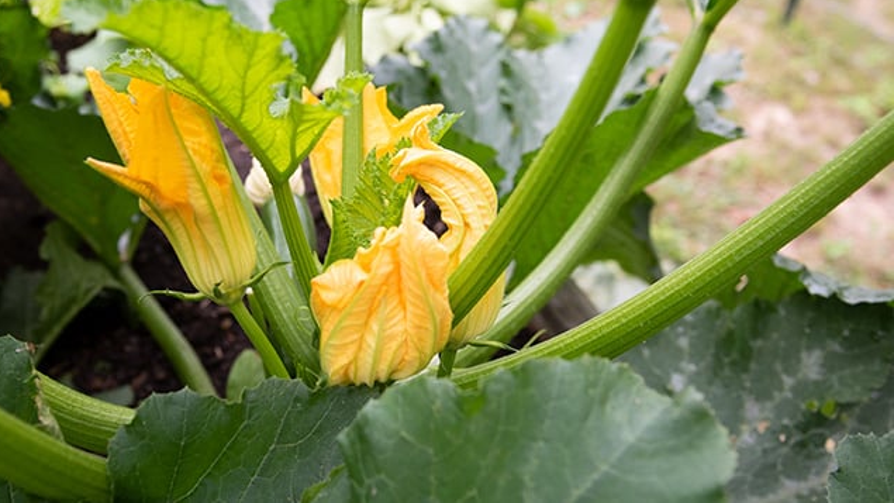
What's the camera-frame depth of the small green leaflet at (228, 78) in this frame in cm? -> Looks like 66.0 cm.
